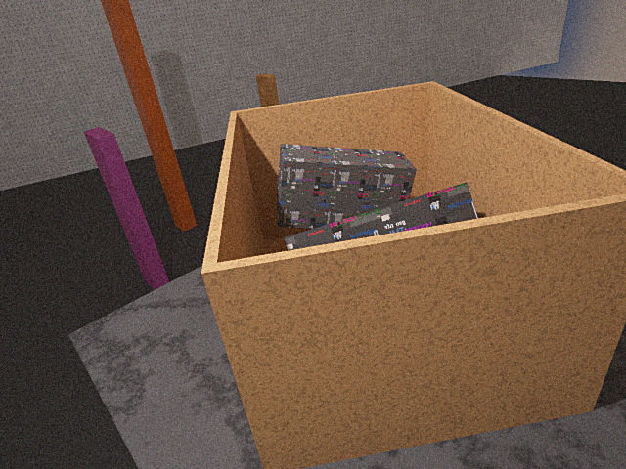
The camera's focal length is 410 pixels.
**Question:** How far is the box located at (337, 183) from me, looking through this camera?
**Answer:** 0.524 m.

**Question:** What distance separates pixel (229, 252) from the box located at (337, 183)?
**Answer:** 0.249 m.

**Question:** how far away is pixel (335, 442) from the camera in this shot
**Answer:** 0.346 m.

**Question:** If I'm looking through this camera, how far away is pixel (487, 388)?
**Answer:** 0.336 m.

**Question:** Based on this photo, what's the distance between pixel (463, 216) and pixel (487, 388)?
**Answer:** 0.185 m.

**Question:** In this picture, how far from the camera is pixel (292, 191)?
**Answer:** 0.522 m.

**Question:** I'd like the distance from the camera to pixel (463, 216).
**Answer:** 0.447 m.

